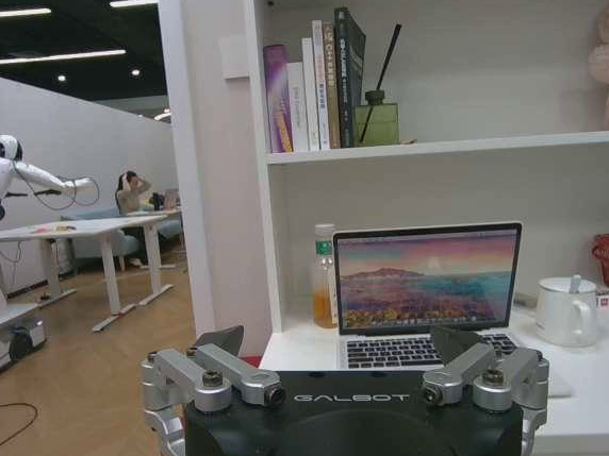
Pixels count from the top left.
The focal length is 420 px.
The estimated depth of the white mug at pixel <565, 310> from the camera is 65 cm.
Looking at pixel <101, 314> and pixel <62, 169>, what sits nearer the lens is pixel <101, 314>.
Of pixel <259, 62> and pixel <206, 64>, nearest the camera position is pixel <259, 62>.
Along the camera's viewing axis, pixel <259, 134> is 76 cm out.
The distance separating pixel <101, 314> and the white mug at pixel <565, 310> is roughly 340 cm.
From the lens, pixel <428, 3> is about 92 cm away.
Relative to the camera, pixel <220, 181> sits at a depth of 102 cm.
